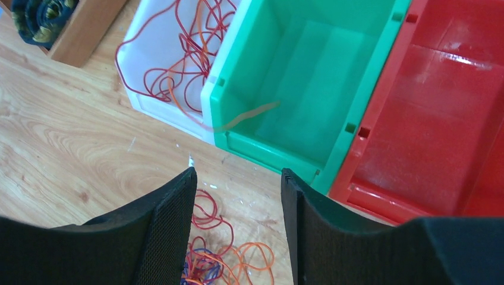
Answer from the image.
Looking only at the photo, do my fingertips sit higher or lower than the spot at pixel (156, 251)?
Higher.
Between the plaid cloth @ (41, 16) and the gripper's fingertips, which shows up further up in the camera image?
The plaid cloth @ (41, 16).
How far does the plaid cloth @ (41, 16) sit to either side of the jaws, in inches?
11.3 in left.
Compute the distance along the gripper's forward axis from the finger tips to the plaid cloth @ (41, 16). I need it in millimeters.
About 279 mm.
